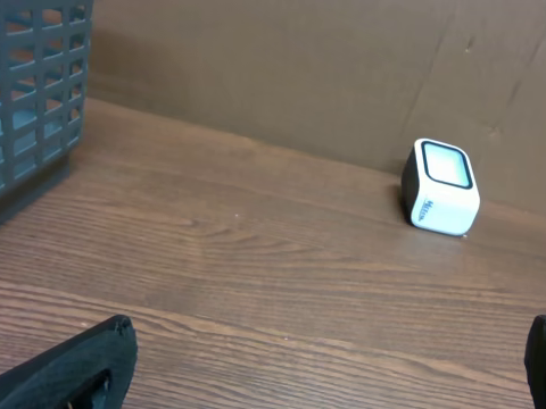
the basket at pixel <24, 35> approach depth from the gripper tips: 21 cm.
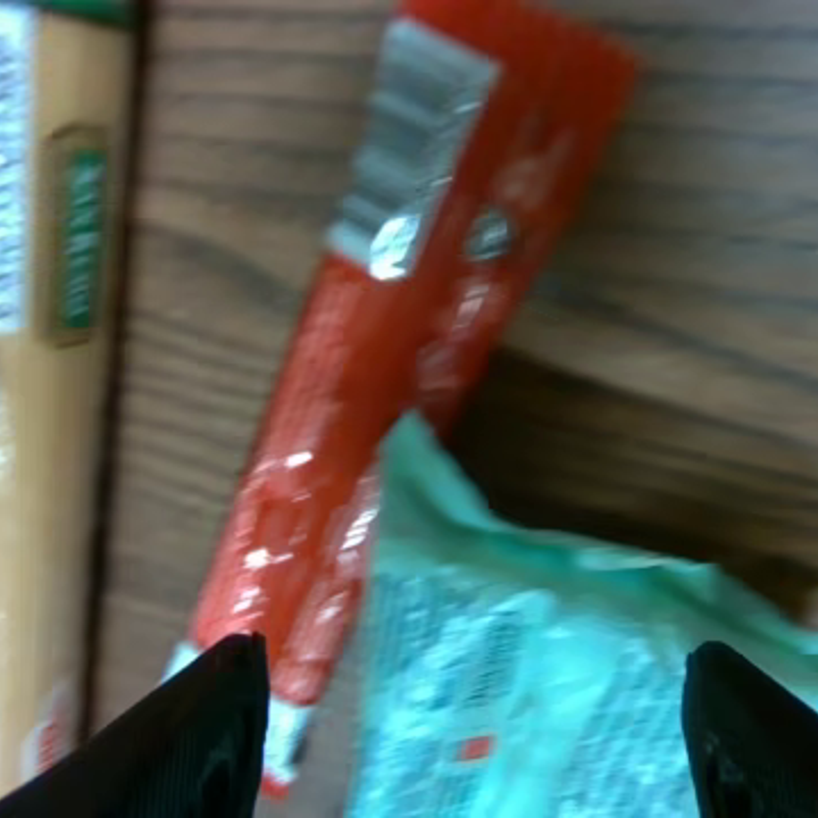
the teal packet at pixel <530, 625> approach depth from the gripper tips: 1 cm.
